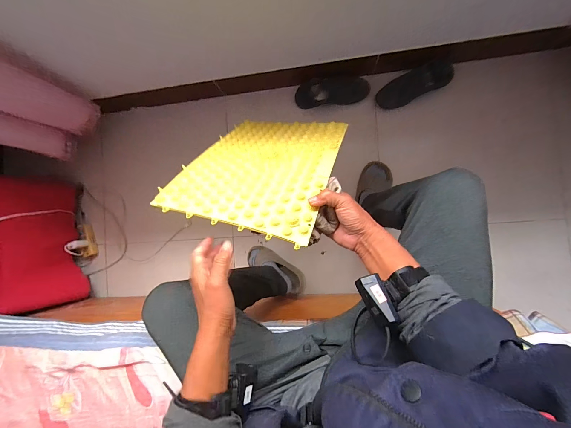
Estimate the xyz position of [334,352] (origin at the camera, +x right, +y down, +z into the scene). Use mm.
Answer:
(79, 224, 427)

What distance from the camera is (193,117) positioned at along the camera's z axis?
51.07 inches

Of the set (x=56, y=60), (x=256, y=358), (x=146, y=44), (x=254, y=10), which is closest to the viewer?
(x=256, y=358)

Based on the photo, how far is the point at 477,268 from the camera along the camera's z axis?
1.411 feet

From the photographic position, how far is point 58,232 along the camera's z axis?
1082 mm

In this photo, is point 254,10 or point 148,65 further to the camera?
point 254,10

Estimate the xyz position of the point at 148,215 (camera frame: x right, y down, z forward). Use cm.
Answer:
(-61.1, 0.7, 118.4)

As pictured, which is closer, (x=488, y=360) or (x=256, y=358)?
(x=488, y=360)

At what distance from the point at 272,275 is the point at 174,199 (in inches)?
18.39

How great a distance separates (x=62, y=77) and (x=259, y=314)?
1.048m

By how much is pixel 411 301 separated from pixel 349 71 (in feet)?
3.037

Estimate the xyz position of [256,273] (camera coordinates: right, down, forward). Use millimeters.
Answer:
(-87, 178, 798)

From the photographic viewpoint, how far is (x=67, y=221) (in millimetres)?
1119

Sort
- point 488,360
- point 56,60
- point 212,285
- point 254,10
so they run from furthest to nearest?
point 254,10 > point 56,60 > point 212,285 > point 488,360

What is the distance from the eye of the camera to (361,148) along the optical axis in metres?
1.055

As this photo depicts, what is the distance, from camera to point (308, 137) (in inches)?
23.51

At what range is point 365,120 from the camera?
1.041 meters

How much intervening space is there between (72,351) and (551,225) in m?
1.506

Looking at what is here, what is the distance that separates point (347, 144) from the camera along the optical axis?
1071mm

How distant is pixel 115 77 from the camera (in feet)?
3.386

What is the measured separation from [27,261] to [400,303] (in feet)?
4.100

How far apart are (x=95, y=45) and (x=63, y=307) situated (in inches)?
38.00

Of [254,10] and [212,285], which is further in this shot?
[254,10]
